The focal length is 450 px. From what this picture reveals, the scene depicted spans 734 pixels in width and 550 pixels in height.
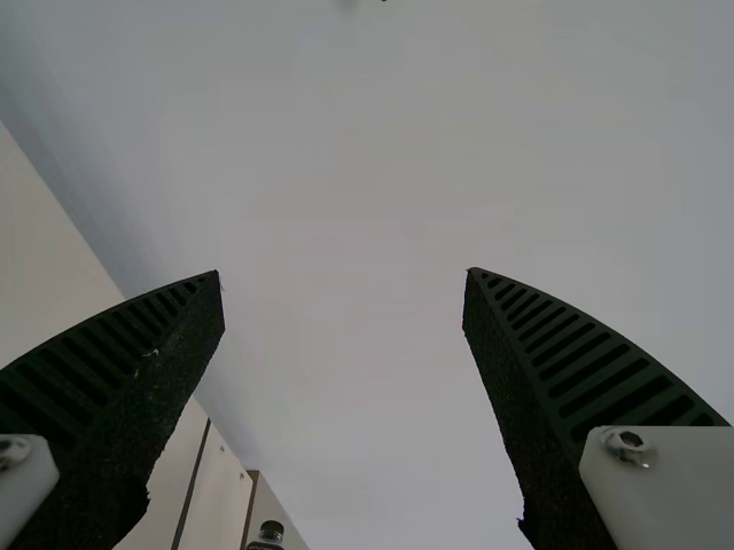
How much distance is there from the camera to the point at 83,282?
0.513m

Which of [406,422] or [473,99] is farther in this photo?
[406,422]

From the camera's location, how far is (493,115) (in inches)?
17.10

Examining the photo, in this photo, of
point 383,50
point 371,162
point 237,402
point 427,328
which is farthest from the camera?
point 237,402

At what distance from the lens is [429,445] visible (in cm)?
83.7

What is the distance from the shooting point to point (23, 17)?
0.391 m

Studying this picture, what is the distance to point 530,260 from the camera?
553mm

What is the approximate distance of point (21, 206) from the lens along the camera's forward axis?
431mm

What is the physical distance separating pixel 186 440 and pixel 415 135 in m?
0.599

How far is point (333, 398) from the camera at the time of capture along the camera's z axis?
29.94 inches

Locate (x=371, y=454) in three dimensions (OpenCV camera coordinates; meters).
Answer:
(0.007, 0.367, 0.877)

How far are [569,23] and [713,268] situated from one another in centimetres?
37.3

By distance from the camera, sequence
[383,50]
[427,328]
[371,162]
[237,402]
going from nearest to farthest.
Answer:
[383,50], [371,162], [427,328], [237,402]

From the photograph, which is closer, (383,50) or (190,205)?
(383,50)

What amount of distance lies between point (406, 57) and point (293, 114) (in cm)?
12.5

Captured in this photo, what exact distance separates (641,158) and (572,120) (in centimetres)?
9.0

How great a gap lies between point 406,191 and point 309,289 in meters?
0.200

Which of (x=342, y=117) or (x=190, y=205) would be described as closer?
(x=342, y=117)

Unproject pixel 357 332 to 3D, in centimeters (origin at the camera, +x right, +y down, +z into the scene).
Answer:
(-1.5, 9.5, 65.6)

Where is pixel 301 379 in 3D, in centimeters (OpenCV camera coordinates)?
(-10.9, 18.4, 73.5)

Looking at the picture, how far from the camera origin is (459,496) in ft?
3.134

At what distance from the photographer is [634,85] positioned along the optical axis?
0.407m

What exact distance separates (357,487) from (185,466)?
0.404 metres
